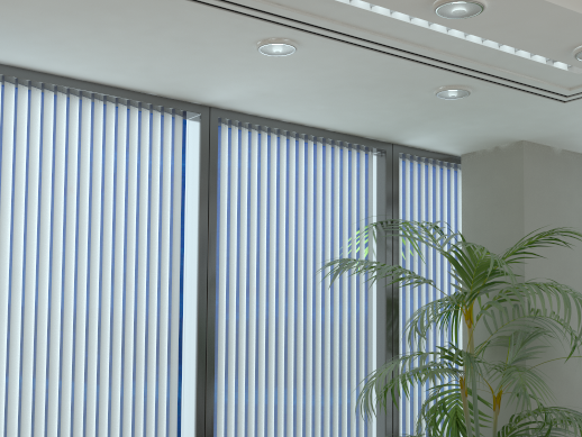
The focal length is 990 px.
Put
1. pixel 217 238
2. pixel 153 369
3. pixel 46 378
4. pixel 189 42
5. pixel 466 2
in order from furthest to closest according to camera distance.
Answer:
pixel 217 238 > pixel 153 369 > pixel 46 378 > pixel 189 42 > pixel 466 2

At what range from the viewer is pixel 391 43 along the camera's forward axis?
525cm

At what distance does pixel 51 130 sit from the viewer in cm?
589

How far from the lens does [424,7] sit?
4.30 metres

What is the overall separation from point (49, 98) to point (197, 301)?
153 centimetres

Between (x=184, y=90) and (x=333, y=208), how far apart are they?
161 cm

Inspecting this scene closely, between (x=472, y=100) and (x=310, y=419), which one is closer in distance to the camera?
(x=472, y=100)

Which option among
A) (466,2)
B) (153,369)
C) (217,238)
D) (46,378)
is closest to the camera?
(466,2)

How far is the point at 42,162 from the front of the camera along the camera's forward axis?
5.79 m

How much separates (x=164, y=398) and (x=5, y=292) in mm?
1224

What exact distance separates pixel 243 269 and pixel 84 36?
2051mm

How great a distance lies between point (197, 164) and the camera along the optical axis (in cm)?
640

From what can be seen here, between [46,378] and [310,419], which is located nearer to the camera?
[46,378]

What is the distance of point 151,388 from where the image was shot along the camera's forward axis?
6.06 metres

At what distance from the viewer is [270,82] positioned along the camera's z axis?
597 cm

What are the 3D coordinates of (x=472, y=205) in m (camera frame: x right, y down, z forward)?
(1.38, -0.10, 7.66)

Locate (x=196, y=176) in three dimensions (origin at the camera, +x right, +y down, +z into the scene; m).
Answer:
(-0.61, -0.26, 6.40)

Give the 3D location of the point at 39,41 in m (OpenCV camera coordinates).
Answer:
(-1.32, -0.93, 5.25)

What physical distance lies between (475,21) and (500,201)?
315 cm

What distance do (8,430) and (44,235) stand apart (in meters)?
1.15

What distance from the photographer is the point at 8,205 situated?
18.5 feet

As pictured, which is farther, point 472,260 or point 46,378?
point 472,260

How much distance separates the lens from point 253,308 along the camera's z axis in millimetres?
6616
